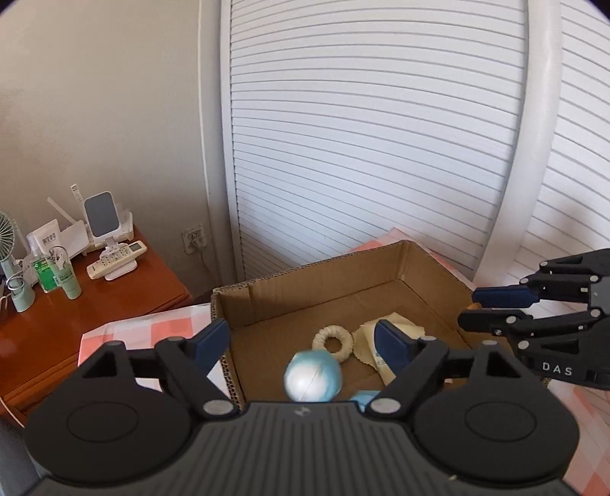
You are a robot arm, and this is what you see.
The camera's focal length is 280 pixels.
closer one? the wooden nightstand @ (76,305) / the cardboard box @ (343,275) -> the cardboard box
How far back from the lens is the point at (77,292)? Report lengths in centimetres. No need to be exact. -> 41 cm
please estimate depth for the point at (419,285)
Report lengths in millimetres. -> 344 mm
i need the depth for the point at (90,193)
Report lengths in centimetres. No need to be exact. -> 58 cm
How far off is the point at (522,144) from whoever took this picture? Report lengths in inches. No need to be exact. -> 10 in
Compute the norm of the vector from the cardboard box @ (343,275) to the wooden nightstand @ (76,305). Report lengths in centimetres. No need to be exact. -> 47 cm
